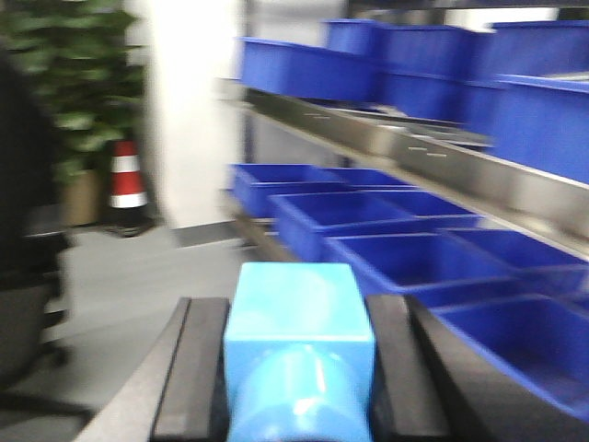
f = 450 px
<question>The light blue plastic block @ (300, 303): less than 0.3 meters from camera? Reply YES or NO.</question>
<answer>YES</answer>
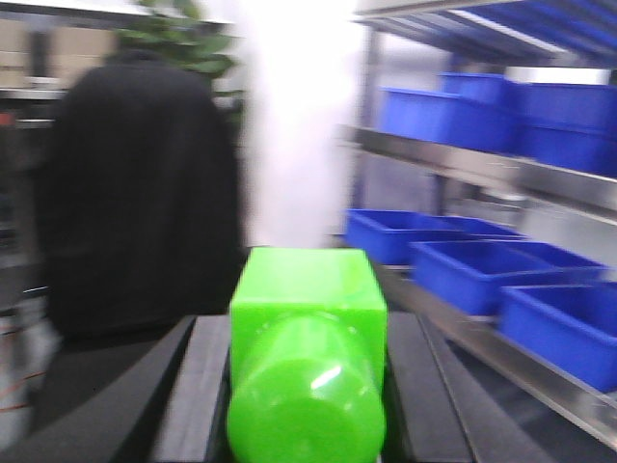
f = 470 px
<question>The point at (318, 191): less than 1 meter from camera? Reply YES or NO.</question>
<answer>NO</answer>
